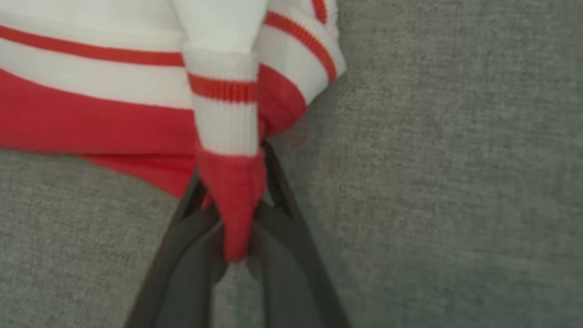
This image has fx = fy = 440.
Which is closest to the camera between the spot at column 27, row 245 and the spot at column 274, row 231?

the spot at column 274, row 231

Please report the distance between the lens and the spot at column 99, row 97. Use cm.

about 11.0 cm

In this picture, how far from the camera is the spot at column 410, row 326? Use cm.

about 10.7 cm

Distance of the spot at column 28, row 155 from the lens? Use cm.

about 12.5 cm

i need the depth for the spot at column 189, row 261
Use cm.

about 7.1 cm

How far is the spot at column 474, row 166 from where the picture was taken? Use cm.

about 11.0 cm

